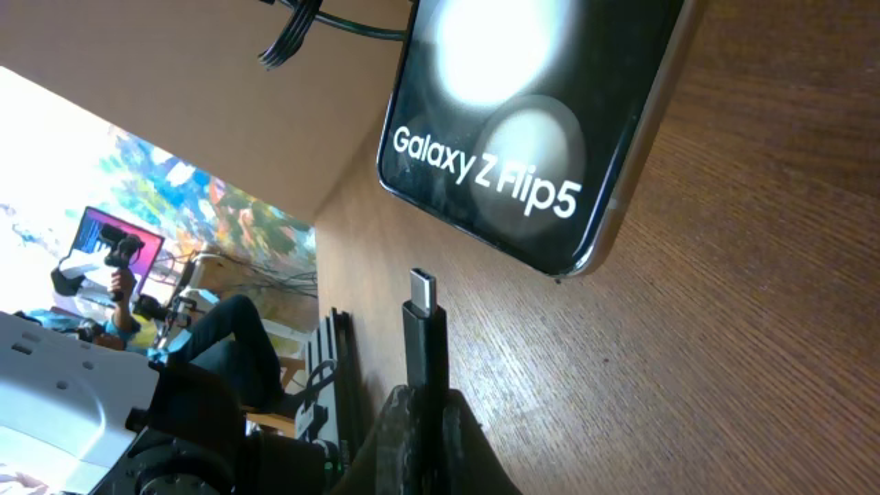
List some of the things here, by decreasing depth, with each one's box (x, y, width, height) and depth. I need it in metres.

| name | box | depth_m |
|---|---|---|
| computer monitor | [62, 206, 102, 88] | 1.937 |
| colorful painting | [0, 67, 315, 245] | 1.734 |
| black smartphone | [378, 0, 325, 276] | 0.088 |

